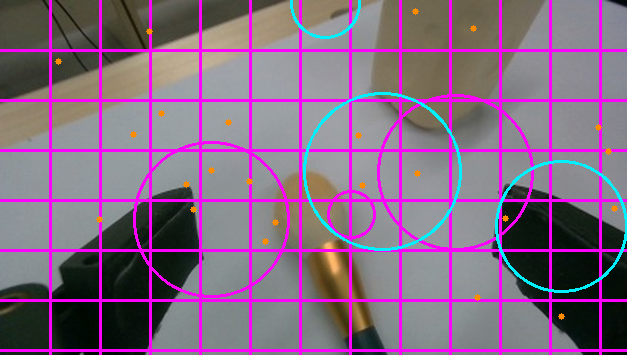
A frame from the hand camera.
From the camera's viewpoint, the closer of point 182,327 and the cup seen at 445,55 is point 182,327.
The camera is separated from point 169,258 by 7.3 cm.
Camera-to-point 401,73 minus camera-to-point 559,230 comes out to 17.6 cm.
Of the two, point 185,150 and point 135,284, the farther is point 185,150.
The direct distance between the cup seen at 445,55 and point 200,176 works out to 18.4 cm.
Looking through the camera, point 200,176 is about 23.0 cm away.
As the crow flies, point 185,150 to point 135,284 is 19.6 cm.
